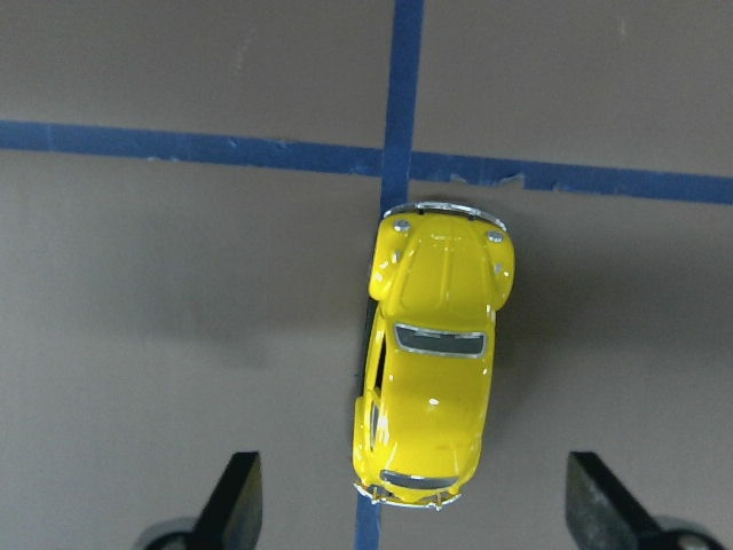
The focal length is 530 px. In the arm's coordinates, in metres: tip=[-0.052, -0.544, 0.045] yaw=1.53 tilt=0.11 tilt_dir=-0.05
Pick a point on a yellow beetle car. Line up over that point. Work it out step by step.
Yellow beetle car: at (441, 280)
Going straight down, the gripper lands at: (408, 454)
Error right in the image ~ 0.011 m
Error up in the image ~ 0.054 m
Image right, in the arm's axes = (cos(yaw), sin(yaw)) = (cos(1.53), sin(1.53)) = (0.041, 0.999)
Image up, in the arm's axes = (-sin(yaw), cos(yaw)) = (-0.999, 0.041)
Move = error right * image right + error up * image up = 0.011 * (0.041, 0.999) + 0.054 * (-0.999, 0.041) = (-0.053, 0.013) m
Goal = tip + move = (-0.052, -0.544) + (-0.053, 0.013) = (-0.105, -0.531) m
Length of the move = sqrt((-0.053)**2 + 0.013**2) = 0.055 m
Lined up before moving (within 0.02 m)? 0.055 >= 0.02, so no
